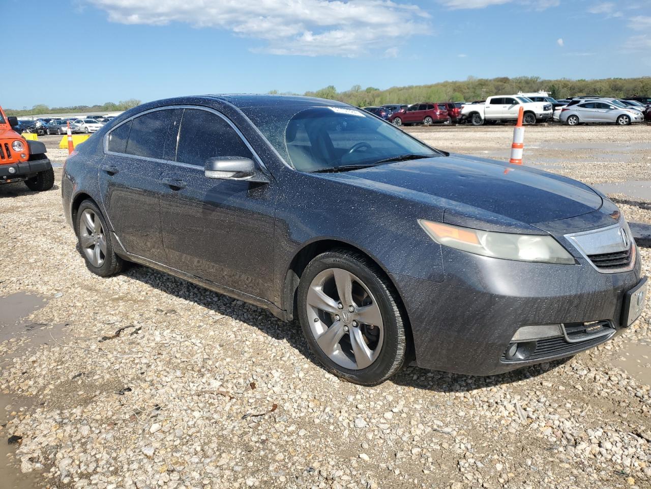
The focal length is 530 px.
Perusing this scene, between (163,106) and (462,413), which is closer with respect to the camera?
(462,413)

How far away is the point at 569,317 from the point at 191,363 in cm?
226

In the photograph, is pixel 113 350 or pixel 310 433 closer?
pixel 310 433

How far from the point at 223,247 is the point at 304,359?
93 cm

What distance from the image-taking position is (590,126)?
29.8m

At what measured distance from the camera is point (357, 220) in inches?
113

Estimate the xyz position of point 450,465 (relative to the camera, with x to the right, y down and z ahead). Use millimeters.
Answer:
(571, 1009, 2441)

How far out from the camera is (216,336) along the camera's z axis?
384 centimetres

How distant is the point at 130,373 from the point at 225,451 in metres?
1.08

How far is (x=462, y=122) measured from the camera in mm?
35219

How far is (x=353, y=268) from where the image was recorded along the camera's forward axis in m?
2.88

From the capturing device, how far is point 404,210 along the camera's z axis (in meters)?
2.74

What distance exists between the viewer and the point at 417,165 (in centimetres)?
356

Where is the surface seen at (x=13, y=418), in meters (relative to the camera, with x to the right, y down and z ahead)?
(-1.69, 0.95, 2.90)

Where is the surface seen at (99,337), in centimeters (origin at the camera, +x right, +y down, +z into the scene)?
(-165, 68, 389)

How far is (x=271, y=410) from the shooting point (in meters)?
2.91

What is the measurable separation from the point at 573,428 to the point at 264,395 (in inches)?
64.6

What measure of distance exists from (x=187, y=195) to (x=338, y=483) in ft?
7.46

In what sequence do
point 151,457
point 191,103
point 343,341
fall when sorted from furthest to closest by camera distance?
point 191,103 → point 343,341 → point 151,457

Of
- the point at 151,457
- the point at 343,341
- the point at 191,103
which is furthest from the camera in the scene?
the point at 191,103

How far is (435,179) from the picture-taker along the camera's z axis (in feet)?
10.4

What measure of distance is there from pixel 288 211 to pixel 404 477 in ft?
5.19
